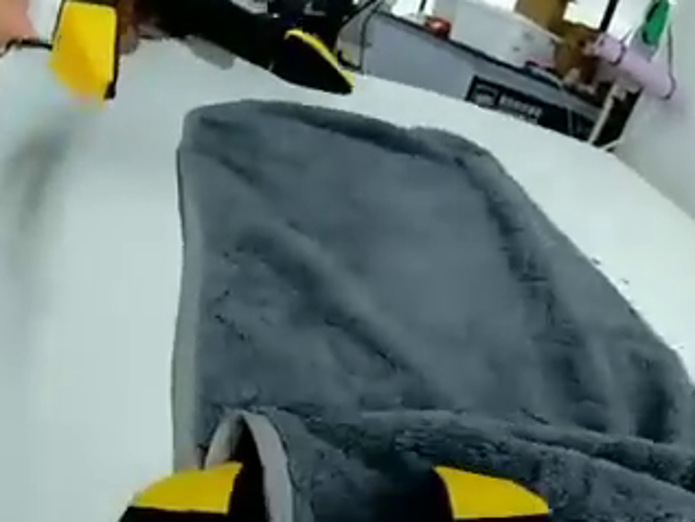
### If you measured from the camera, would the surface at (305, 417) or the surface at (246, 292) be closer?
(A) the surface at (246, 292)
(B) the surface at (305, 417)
B

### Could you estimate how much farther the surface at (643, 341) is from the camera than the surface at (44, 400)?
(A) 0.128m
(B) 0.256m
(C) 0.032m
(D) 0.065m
A

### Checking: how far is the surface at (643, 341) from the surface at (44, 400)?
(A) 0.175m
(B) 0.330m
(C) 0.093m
B

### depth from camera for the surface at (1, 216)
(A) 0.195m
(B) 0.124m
A

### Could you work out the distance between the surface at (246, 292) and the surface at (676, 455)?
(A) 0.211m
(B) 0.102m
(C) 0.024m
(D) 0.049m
A

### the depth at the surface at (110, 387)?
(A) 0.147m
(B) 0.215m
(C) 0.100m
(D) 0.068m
A

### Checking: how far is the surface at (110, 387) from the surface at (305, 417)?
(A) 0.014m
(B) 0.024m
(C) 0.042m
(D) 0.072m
D

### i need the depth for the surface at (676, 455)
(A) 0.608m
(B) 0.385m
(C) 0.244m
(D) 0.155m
D

